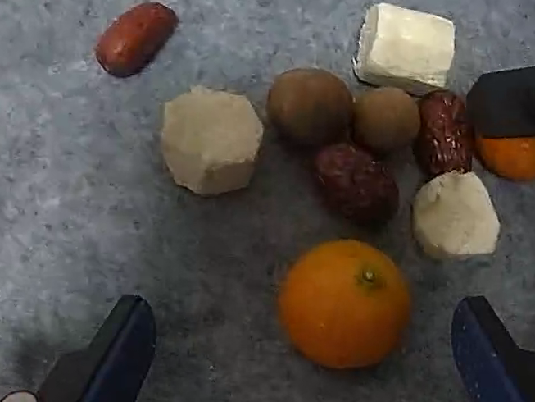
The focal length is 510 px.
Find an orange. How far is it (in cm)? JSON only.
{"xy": [342, 301], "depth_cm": 9.8}
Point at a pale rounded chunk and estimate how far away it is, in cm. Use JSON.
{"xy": [456, 223], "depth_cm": 12.3}
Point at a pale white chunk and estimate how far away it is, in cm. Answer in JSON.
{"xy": [406, 49], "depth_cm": 13.3}
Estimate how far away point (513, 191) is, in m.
0.139
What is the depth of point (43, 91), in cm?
13.2
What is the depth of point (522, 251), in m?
0.130
